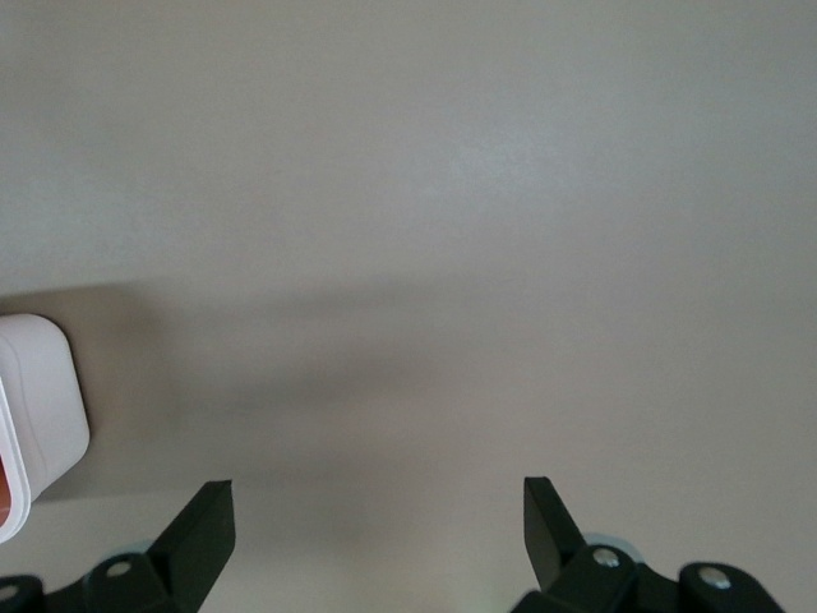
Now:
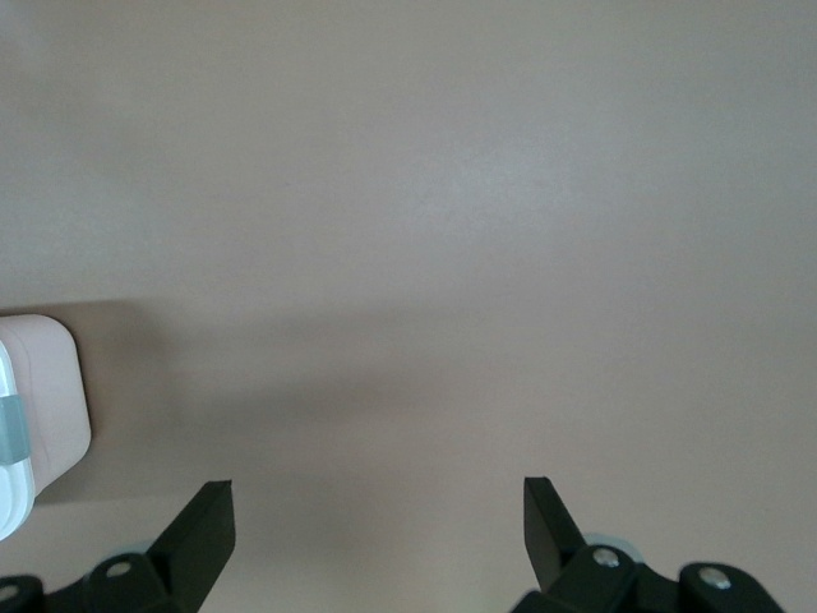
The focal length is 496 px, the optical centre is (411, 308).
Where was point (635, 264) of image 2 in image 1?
[645, 245]
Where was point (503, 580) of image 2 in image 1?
[512, 569]
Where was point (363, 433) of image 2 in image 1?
[365, 425]
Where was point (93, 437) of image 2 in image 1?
[92, 434]
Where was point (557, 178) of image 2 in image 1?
[562, 155]
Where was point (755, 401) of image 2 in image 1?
[771, 385]
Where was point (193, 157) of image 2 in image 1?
[179, 144]
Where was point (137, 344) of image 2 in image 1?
[131, 339]
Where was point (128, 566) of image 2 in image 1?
on the gripper
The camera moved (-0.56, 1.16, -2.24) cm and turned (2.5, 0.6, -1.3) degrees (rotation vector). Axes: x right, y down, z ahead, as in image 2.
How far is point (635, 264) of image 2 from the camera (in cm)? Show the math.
Same point in image 1: (645, 245)
Lens distortion: small
Without the rotation = (645, 245) rotated by (-2.5, -0.6, 1.3) degrees = (639, 272)
Shift in y = 272 - 264 = 8 px, too small to triangulate
Depth ≈ 57.8 cm
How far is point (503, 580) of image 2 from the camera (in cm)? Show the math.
Same point in image 1: (512, 569)
Lens distortion: small
Without the rotation = (512, 569) rotated by (-2.5, -0.6, 1.3) degrees = (503, 599)
Shift in y = 599 - 580 = 19 px
Pixels from centre = 599 - 308 = 291 px
Depth = (focal length × move down - pixels from centre × move ahead) / shift = (496 × 1.16 - 291 × (-2.24)) / 19 = (575.36 - (-651.84)) / 19 = 1227.2 / 19 = 64.6 cm
